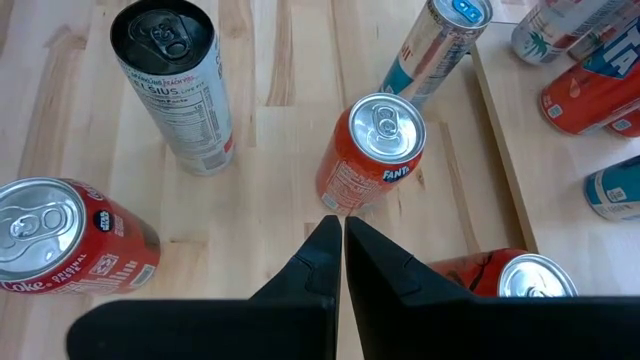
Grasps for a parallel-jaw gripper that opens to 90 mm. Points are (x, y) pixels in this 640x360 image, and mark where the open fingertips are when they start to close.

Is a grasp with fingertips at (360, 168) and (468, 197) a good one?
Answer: No

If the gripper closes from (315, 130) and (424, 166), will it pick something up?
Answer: Yes

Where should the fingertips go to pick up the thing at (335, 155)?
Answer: [[325, 118], [418, 183]]

